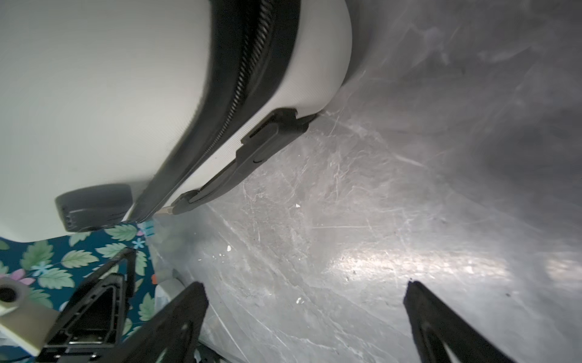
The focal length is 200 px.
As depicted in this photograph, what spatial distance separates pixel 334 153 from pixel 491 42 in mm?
121

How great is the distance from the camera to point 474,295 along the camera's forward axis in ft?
0.461

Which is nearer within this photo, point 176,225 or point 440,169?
point 440,169

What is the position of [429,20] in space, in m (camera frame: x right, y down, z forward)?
(0.083, -0.097, 0.135)

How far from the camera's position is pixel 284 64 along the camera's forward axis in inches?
3.91

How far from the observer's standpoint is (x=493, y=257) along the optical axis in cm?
13.2

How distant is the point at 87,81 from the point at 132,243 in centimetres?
84.3

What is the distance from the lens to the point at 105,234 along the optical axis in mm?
644

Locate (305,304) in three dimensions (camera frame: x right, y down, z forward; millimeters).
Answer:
(1, 145, 243)

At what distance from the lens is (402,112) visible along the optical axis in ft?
0.499

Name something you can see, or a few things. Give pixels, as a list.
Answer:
- black zipper band [239, 94]

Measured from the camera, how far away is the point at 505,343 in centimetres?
13.4

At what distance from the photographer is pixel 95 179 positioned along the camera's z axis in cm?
10.7

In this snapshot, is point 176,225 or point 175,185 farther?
point 176,225

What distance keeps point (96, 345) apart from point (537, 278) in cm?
43.6

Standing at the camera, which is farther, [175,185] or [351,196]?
[351,196]

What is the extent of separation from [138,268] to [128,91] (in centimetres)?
85.3

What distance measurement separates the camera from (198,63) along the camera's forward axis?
7.6 centimetres
